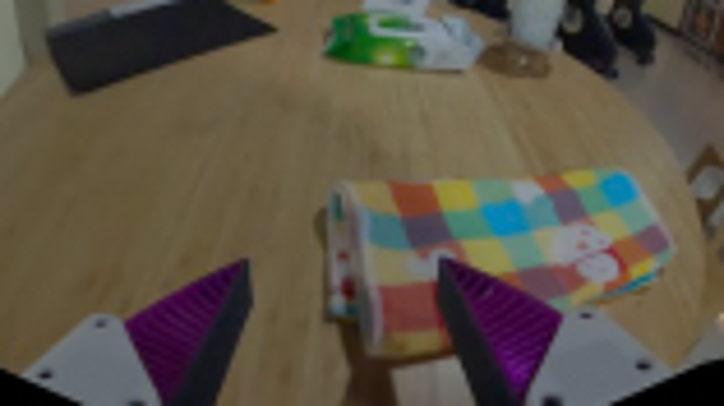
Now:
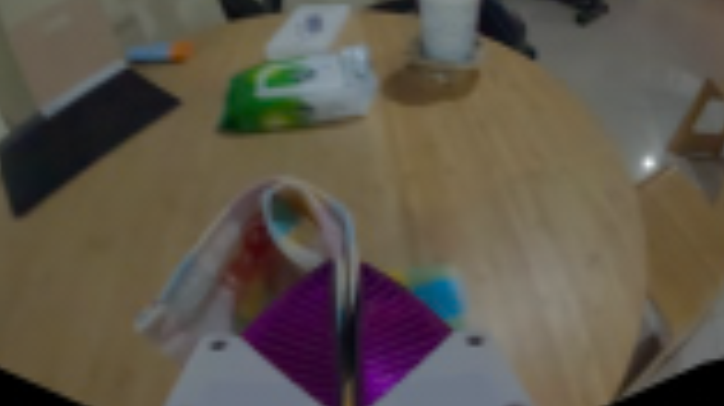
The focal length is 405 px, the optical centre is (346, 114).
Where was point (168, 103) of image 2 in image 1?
[261, 28]
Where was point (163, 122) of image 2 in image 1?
[258, 41]
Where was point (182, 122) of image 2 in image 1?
[280, 44]
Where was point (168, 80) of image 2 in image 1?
[256, 11]
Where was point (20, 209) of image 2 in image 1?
[79, 89]
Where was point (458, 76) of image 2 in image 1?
[538, 62]
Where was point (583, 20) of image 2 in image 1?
hidden
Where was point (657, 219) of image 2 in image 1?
hidden
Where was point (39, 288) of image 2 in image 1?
[101, 161]
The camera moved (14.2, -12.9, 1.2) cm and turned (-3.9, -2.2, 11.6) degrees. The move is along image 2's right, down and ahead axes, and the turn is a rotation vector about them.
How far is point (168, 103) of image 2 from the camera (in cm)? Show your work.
Match in image 1: (261, 28)
Lens distortion: too large to triangulate
Estimated depth ≈ 58.0 cm
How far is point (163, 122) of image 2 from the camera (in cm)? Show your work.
Match in image 1: (258, 41)
Lens distortion: too large to triangulate
Estimated depth ≈ 55.0 cm
